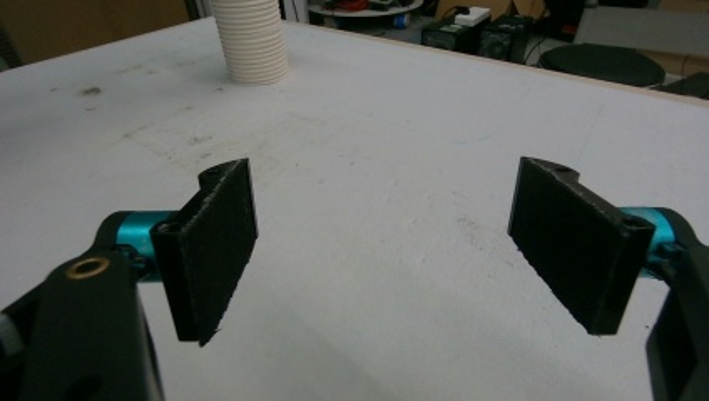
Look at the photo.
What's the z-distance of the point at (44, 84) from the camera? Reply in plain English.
The image puts the point at (44, 84) at a depth of 45.3 cm.
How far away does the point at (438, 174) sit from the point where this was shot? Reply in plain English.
The estimated depth of the point at (438, 174) from the camera is 27.9 cm.
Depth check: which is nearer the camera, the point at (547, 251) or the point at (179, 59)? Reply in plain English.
Looking at the point at (547, 251) and the point at (179, 59), what sits nearer the lens is the point at (547, 251).
